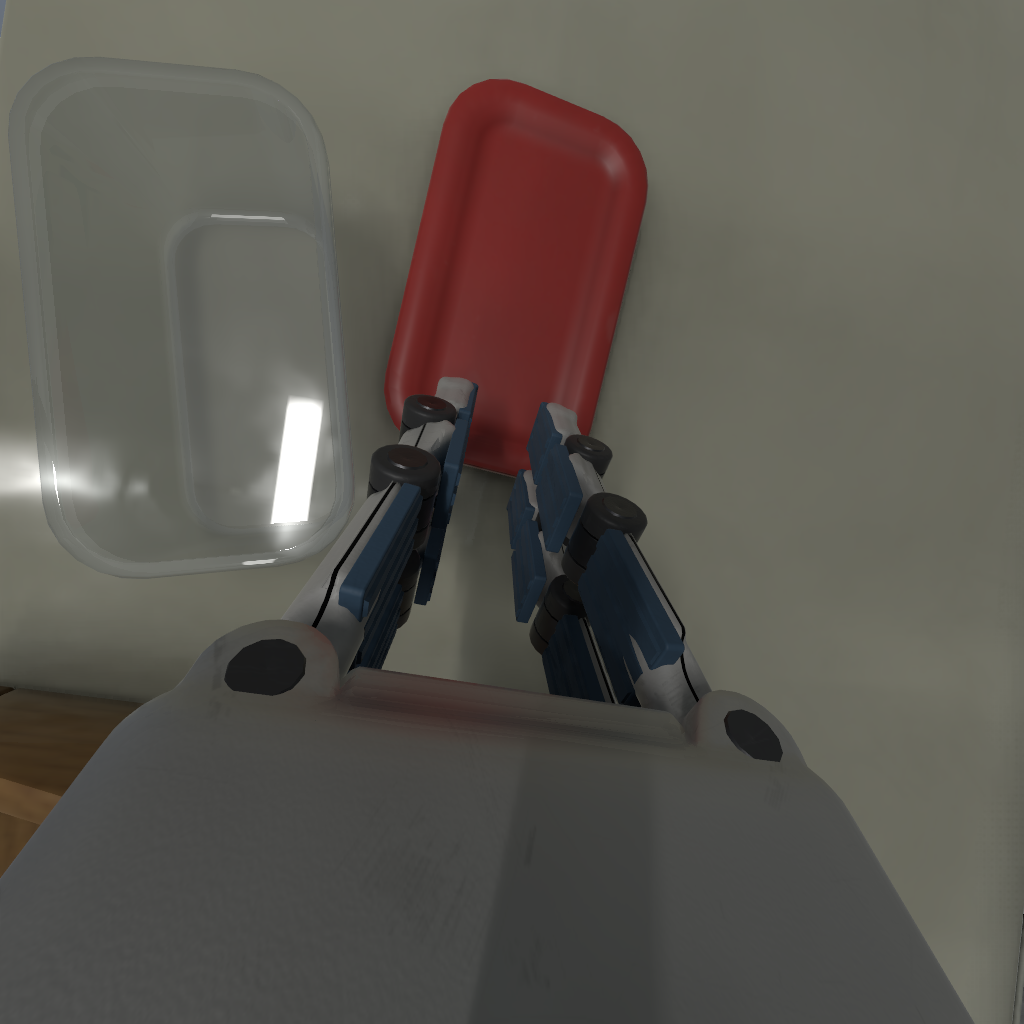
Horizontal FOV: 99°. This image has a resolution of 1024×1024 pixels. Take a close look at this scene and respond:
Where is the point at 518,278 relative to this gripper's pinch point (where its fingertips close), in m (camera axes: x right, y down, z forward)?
(0.009, -0.096, 0.051)

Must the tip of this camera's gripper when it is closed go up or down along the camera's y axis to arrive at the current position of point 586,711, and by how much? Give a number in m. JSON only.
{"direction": "down", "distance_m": 0.039}

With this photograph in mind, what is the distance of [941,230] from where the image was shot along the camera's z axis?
0.264 meters

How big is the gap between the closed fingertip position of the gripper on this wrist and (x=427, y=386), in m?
0.073

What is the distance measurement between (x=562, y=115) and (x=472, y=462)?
160mm

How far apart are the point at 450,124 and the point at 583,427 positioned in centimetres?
14.2

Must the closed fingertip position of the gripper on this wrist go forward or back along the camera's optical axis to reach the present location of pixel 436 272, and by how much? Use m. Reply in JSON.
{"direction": "forward", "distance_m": 0.041}

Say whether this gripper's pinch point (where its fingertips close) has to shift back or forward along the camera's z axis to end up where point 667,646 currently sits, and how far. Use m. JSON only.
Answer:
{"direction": "back", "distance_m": 0.078}

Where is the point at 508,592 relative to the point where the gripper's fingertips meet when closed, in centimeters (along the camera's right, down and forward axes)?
(0.5, 5.2, 6.9)

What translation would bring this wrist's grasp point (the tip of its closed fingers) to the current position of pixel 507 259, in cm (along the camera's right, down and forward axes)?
(0.4, -10.3, 5.0)

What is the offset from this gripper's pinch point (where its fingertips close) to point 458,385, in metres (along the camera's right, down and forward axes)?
(-0.011, -0.029, -0.009)

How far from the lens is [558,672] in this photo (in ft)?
0.350

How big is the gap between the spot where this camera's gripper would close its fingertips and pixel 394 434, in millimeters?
81

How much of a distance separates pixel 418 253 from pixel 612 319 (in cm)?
9.2

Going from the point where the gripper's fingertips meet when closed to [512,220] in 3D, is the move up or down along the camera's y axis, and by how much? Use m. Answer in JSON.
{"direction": "up", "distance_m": 0.121}

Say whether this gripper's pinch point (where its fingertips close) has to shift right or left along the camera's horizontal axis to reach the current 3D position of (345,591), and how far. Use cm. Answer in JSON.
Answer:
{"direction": "left", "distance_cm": 1.7}

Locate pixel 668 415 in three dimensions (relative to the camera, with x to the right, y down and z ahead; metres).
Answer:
(0.084, -0.052, 0.233)

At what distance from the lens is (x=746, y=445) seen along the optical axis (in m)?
0.241

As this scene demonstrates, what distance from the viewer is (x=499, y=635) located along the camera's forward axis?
217 mm

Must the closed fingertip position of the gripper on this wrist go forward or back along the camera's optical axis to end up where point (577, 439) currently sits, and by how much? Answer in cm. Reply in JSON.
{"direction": "back", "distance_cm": 1.8}
